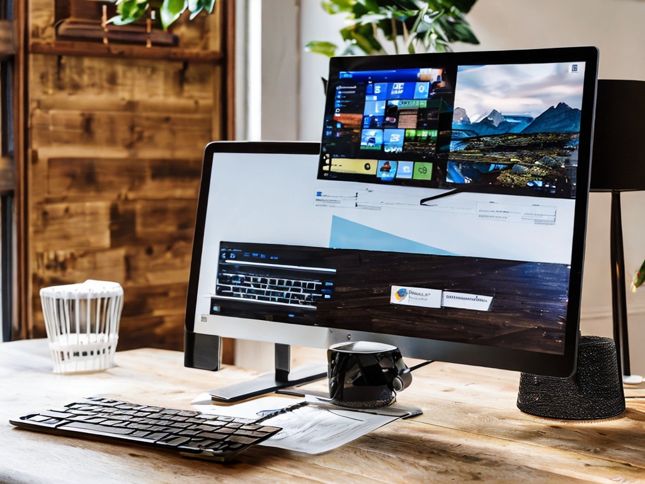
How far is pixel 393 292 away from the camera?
1.11 meters

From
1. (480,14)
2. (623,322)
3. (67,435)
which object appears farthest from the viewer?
(480,14)

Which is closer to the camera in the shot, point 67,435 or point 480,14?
point 67,435

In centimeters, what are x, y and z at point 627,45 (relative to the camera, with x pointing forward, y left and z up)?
(279, -116, 75)

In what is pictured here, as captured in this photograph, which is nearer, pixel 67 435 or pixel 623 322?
pixel 67 435

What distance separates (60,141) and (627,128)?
1646mm

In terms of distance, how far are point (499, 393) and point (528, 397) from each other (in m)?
0.13

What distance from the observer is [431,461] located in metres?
0.89

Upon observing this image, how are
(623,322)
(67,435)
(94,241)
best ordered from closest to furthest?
(67,435), (623,322), (94,241)

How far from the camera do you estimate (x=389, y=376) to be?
1.12 m

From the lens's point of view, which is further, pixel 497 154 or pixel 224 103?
pixel 224 103

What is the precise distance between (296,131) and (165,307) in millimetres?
767

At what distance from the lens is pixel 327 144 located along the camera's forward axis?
1.18m

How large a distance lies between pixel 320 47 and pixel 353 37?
12cm

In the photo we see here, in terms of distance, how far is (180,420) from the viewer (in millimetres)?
1003

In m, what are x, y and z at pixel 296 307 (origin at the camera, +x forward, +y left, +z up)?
(1.19, 0.04, -0.11)

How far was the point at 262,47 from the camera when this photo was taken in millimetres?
2451

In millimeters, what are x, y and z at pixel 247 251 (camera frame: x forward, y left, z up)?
(1237, 126, -15)

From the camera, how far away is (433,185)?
1.09 meters

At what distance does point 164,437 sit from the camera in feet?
3.08

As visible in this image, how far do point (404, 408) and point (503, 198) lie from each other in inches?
13.9

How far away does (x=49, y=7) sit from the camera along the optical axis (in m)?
2.17

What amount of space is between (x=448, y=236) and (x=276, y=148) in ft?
1.11
